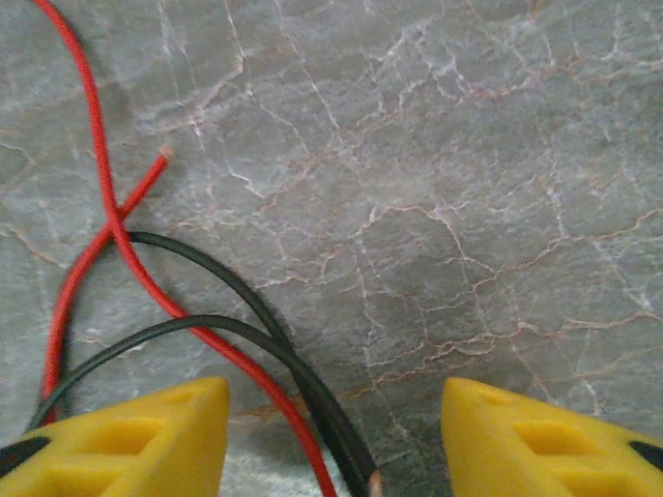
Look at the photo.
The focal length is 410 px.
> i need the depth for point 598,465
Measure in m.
0.058
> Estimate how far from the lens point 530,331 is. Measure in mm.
93
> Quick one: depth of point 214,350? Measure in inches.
4.3
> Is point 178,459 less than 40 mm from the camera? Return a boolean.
False
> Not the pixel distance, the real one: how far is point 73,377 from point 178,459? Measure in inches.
2.7
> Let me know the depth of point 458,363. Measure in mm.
96
